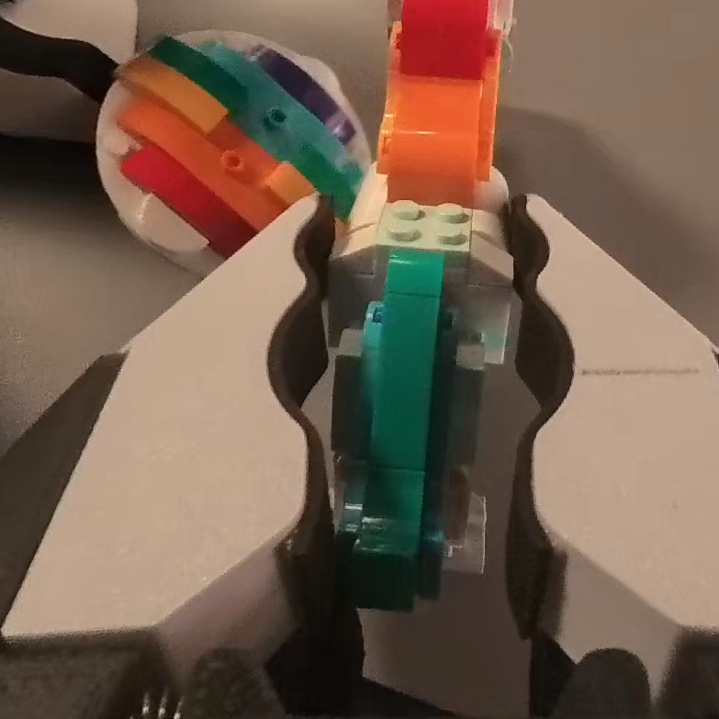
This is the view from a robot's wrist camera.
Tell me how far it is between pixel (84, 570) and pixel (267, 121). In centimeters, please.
11.4 centimeters.
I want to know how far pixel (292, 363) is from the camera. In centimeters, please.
10.2 centimeters.
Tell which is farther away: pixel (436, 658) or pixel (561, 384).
Pixel (436, 658).
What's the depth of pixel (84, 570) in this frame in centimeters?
7.4 centimeters.
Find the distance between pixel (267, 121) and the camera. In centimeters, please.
16.2 centimeters.
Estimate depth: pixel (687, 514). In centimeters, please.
7.3 centimeters.
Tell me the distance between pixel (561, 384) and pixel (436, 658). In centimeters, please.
8.1 centimeters.
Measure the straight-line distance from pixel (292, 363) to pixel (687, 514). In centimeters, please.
5.2 centimeters.
